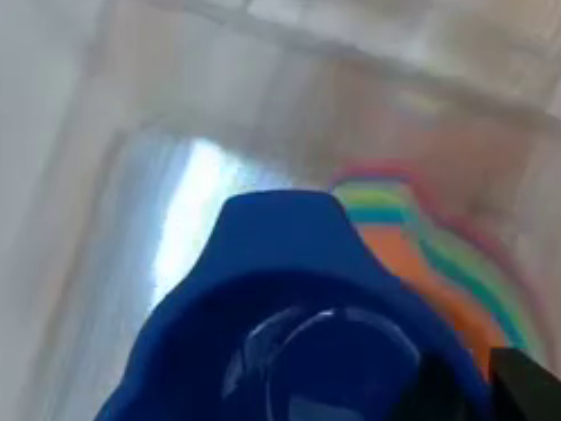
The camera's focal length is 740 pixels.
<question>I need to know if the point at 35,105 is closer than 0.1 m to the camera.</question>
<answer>no</answer>
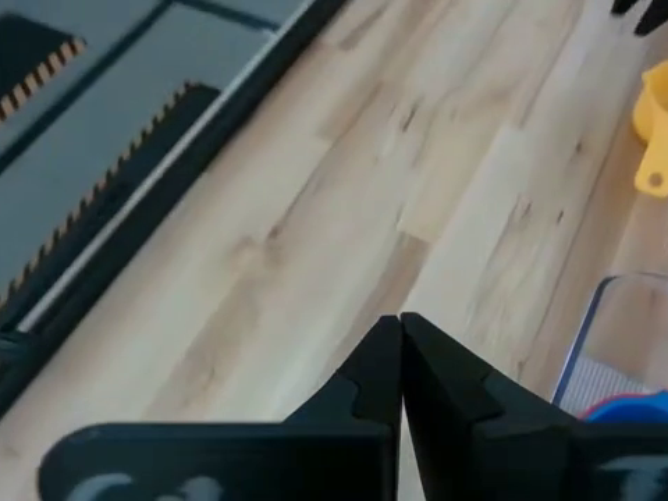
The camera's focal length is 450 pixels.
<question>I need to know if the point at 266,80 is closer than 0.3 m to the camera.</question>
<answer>no</answer>
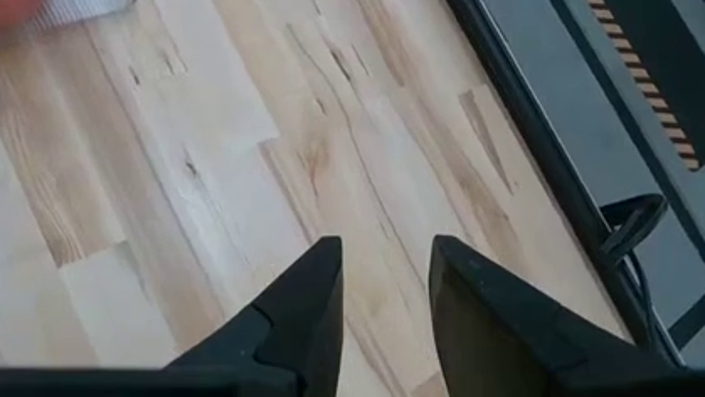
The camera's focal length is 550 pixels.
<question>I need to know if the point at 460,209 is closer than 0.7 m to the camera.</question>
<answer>yes</answer>
